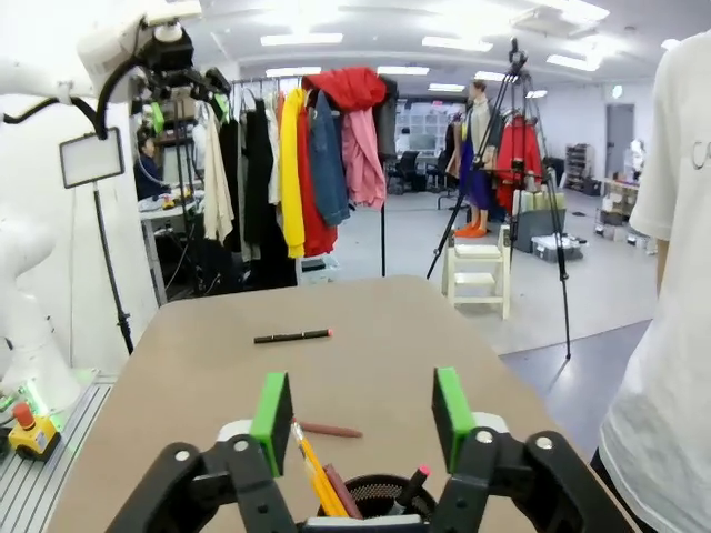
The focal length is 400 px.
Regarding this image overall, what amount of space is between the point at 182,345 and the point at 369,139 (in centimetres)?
149.6

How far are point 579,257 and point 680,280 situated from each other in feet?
13.012

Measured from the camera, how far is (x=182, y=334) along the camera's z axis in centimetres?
70.6

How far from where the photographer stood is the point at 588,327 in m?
2.492

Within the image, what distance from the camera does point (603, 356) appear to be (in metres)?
2.147

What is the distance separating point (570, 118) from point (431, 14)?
11.029 feet

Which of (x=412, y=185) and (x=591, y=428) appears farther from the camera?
(x=412, y=185)

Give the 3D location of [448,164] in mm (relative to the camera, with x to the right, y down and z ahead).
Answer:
(1306, -1604, 5461)

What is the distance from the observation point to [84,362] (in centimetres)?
151.3

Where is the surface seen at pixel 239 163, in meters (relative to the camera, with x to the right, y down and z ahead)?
(-0.529, -0.520, 1.734)

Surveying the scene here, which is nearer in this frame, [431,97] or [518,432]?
[518,432]

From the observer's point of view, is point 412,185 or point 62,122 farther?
point 412,185

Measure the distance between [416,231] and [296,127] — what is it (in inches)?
135.12

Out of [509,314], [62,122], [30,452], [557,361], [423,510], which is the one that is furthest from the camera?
[509,314]

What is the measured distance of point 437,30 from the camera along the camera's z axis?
176.07 inches

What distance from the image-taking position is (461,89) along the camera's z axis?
5.620m

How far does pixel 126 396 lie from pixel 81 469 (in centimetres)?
15.8

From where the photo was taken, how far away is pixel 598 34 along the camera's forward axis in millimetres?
3847

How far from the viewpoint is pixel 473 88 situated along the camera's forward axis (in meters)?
4.015

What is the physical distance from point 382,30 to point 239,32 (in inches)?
71.74

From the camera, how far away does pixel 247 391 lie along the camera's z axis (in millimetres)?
545

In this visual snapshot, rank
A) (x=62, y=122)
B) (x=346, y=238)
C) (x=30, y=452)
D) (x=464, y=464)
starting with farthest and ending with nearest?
(x=346, y=238)
(x=62, y=122)
(x=30, y=452)
(x=464, y=464)

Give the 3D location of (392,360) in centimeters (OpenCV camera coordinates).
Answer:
(5.6, 12.5, 60.7)
